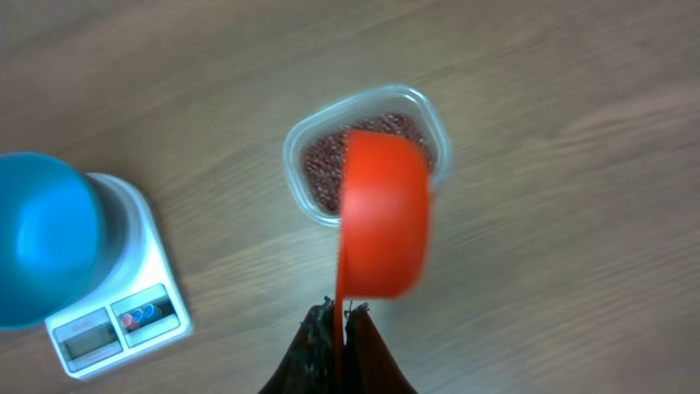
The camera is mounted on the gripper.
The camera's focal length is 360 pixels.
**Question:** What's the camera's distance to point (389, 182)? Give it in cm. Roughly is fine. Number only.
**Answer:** 11

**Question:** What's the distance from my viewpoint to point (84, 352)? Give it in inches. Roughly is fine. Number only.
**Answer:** 16

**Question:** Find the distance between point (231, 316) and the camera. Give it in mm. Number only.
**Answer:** 415

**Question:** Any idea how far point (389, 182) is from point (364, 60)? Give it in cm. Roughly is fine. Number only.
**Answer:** 37

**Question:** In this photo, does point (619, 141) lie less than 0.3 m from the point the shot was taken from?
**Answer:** Nope

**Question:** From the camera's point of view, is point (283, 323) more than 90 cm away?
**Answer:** Nope

